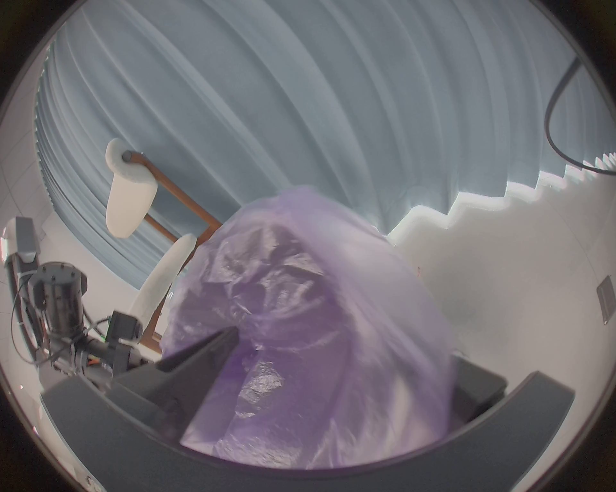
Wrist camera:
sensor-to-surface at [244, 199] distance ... 579 millimetres
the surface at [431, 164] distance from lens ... 395 millimetres
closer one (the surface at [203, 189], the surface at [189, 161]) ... the surface at [189, 161]
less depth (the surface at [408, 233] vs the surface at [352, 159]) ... the surface at [352, 159]
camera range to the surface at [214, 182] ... 536 millimetres
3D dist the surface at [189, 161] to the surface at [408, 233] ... 859 millimetres
